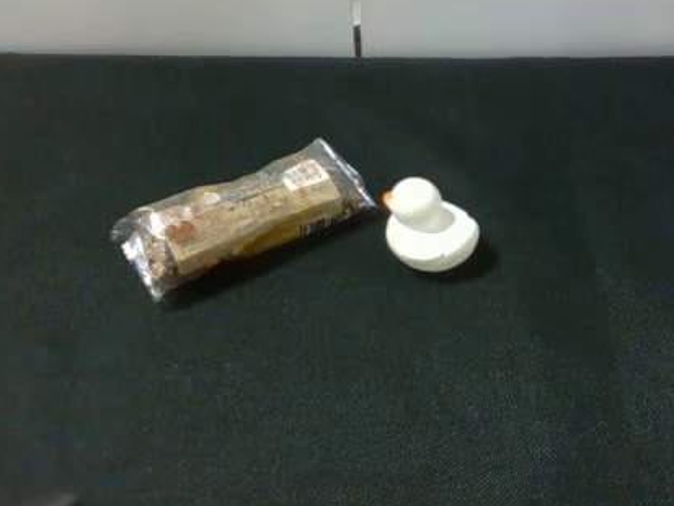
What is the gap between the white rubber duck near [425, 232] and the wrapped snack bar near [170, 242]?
2.6 centimetres

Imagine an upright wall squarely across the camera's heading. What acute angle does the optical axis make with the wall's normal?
44°

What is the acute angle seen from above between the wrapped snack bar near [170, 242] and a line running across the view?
32°

